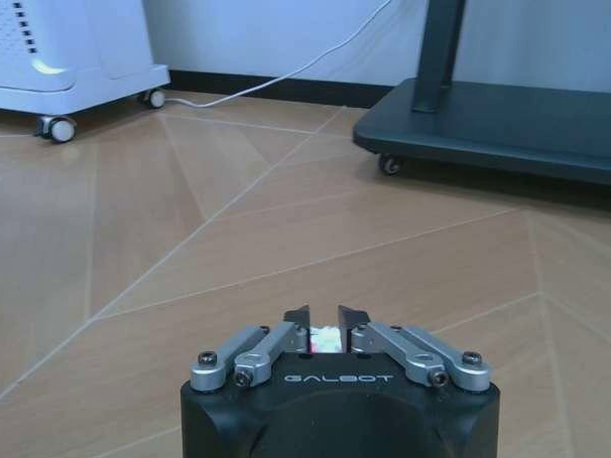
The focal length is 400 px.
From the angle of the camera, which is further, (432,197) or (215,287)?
(432,197)

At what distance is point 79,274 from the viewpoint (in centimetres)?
41.2

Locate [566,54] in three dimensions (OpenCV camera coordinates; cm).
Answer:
(52.4, -35.1, 78.6)

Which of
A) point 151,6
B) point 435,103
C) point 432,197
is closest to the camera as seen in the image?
point 432,197

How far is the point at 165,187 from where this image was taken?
1.924ft

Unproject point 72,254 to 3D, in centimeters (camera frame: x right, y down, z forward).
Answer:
(-26.3, 2.9, 44.3)

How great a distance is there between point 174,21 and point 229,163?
640 mm

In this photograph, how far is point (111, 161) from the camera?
0.678 metres

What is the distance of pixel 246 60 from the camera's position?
1041 millimetres

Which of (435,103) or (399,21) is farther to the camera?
(399,21)

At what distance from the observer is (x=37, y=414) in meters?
0.276

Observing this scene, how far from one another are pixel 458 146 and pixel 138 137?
601 mm

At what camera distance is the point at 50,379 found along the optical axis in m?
0.300

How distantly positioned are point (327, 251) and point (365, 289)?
0.247 feet

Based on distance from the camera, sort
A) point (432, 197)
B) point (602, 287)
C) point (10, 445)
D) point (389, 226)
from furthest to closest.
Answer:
point (432, 197), point (389, 226), point (602, 287), point (10, 445)

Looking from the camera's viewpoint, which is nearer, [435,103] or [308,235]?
[308,235]

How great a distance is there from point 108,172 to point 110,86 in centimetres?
29.4

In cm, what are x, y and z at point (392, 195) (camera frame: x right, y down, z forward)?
(12.3, -4.7, 55.9)

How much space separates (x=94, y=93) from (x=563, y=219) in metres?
0.845

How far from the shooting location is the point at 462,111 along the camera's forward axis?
649mm

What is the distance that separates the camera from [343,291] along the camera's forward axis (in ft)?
1.263

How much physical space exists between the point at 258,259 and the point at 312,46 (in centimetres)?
71.6

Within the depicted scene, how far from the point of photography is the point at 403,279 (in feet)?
1.317
